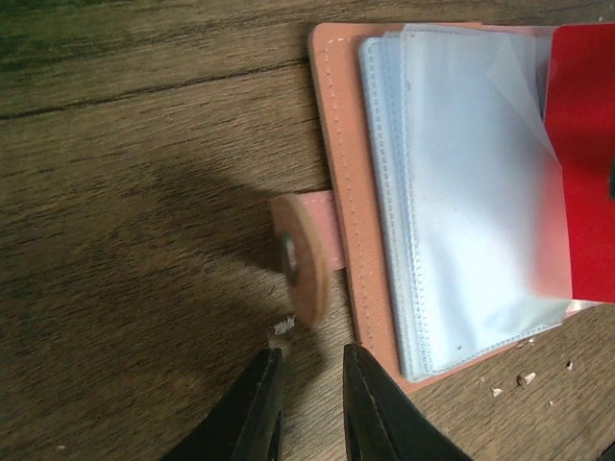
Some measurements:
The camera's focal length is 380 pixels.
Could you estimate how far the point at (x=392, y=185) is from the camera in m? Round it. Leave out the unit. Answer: 0.10
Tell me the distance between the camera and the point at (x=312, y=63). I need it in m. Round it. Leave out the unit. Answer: 0.10
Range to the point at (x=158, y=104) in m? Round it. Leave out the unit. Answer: 0.08
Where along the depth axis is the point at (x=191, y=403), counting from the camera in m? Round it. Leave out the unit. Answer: 0.09
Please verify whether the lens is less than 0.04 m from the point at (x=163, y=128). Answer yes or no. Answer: no
